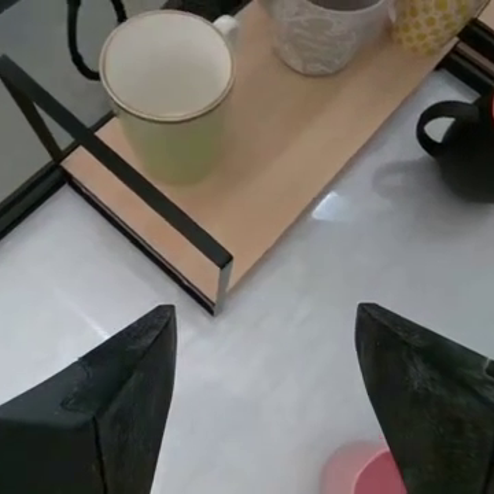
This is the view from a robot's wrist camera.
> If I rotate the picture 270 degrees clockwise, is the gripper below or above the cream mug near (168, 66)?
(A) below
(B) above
(B) above
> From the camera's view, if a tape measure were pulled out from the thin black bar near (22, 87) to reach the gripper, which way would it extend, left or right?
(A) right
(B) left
(A) right
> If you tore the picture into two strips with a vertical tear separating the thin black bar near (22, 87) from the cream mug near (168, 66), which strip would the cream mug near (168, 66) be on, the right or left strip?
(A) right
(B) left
(A) right
